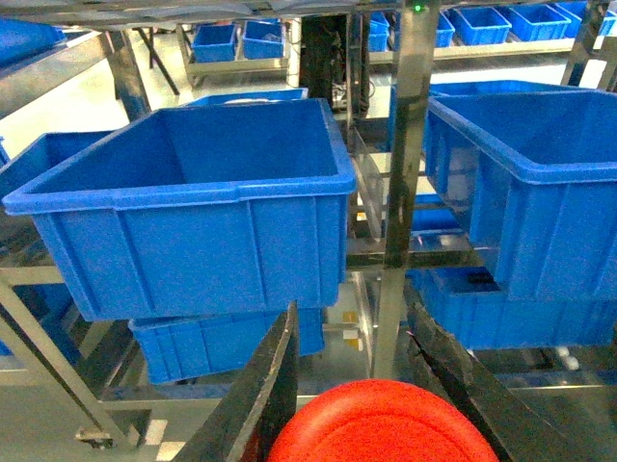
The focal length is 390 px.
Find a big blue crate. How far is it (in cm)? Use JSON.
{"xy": [210, 220], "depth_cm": 39.2}
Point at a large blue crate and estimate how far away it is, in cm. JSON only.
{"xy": [468, 303], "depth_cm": 83.7}
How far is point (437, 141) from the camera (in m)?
0.74
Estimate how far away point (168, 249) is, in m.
0.41
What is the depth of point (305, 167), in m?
0.83
